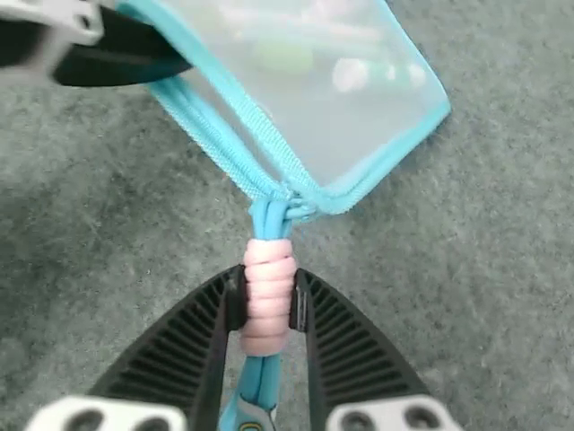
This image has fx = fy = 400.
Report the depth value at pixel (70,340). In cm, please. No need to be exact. It's roughly 25 cm from the lens.
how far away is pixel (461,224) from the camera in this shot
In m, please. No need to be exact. Somewhere near 0.31 m.
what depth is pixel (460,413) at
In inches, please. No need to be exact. Maybe 11 in.
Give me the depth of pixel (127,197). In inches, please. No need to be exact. The camera is 11 in from pixel (127,197).
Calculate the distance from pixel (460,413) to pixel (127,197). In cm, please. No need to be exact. Straight line: 27 cm.
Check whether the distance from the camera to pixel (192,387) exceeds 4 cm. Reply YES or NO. YES
